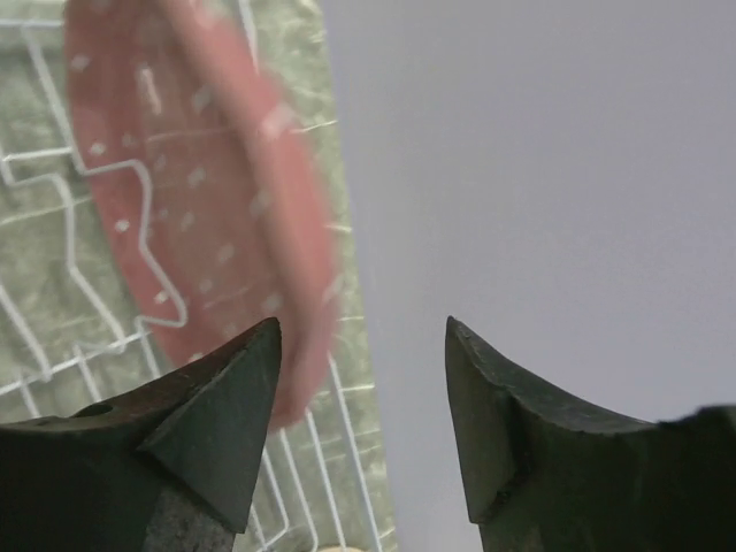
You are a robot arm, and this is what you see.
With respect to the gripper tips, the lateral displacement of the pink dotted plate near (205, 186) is 63 mm left.
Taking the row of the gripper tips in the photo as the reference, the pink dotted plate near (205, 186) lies above it.
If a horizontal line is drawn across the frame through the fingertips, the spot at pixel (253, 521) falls below it.
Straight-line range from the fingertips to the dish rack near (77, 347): 208 mm.
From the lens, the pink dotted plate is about 178 mm away.
